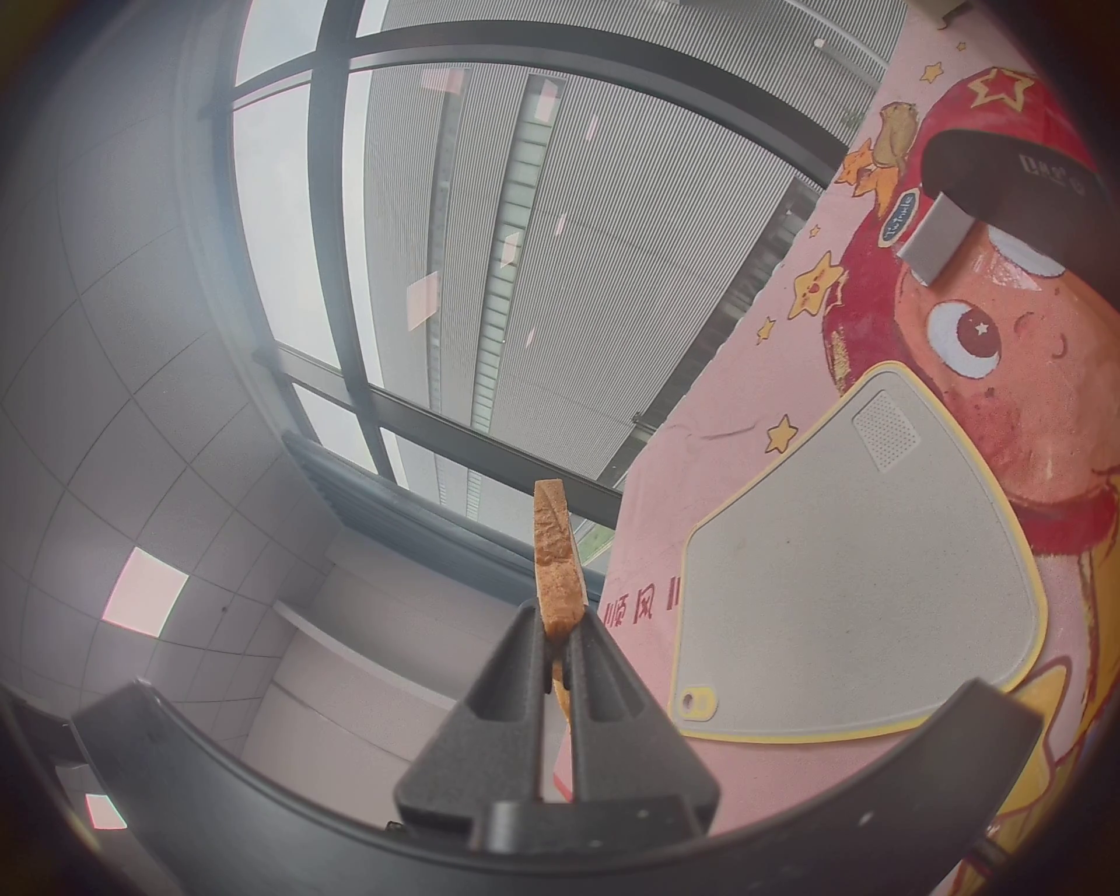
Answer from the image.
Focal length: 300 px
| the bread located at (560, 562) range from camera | 0.091 m |
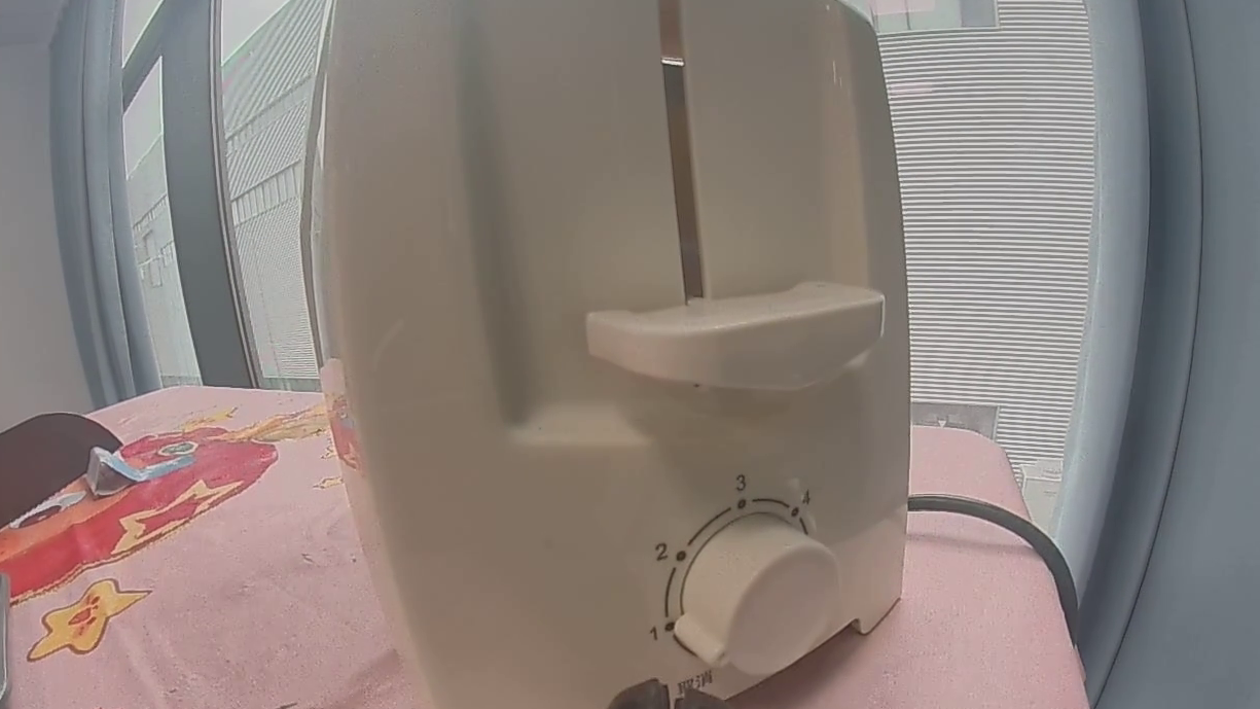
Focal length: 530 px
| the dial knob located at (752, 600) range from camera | 0.092 m |
